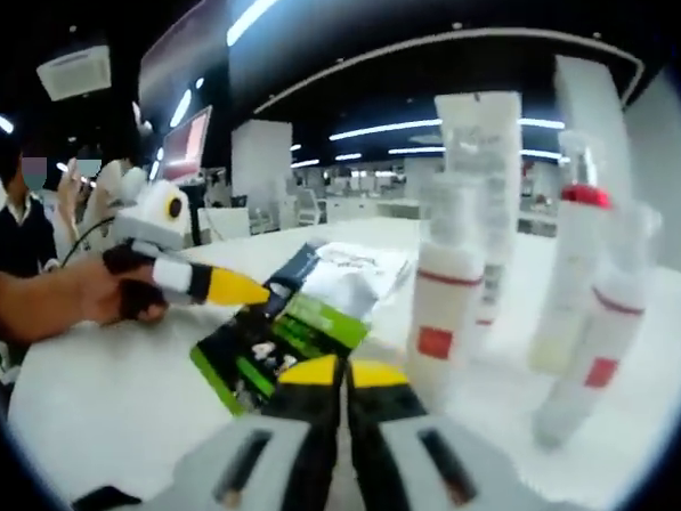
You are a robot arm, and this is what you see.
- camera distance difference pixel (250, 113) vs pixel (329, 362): 3.83 m
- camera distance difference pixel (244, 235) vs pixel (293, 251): 1.63 m
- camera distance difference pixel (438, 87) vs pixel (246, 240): 2.27 m
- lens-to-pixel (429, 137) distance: 4.69 m
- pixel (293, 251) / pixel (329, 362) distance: 0.40 m
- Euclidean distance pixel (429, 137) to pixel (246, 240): 5.35 m
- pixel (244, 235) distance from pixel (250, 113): 3.34 m
